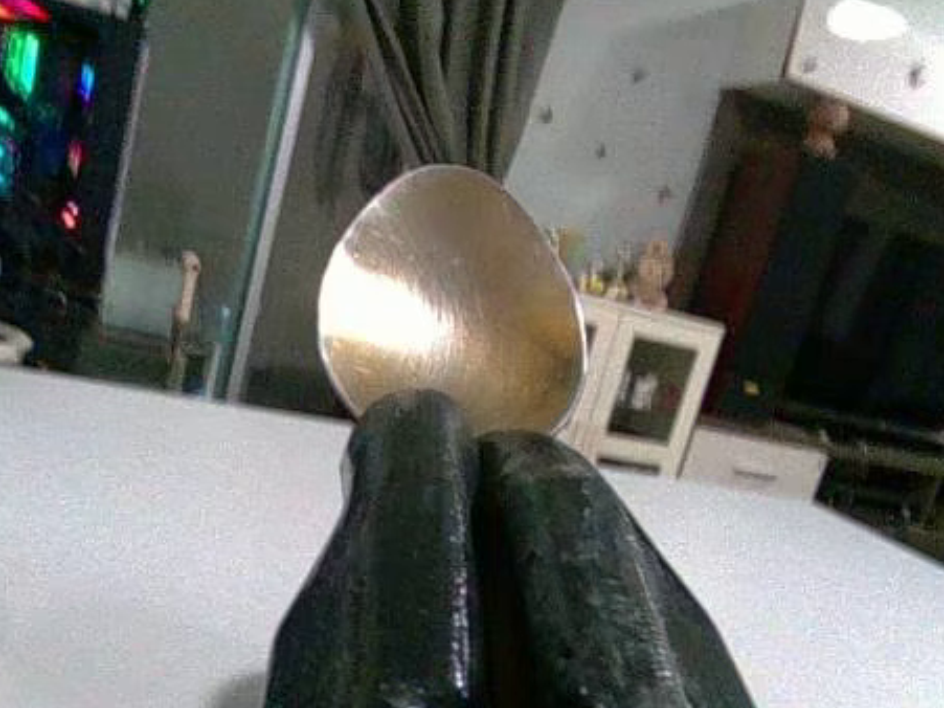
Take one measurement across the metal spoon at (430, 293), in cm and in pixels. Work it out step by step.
Physical size ≈ 4.1 cm
Edges: (321, 281), (581, 310)
Apparent size = √((581 - 321)² + (310 - 281)²) = 262 px
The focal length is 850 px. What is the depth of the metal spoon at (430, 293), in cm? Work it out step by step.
Depth = focal length · physical size / apparent size = 850 · 4.1 / 262 = 13.3 cm
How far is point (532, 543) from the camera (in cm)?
6.9
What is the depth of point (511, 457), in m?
0.085
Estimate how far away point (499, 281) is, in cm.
13.5
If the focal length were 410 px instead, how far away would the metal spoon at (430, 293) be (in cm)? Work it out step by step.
Depth = focal length · physical size / apparent size = 410 · 4.1 / 262 = 6.4 cm
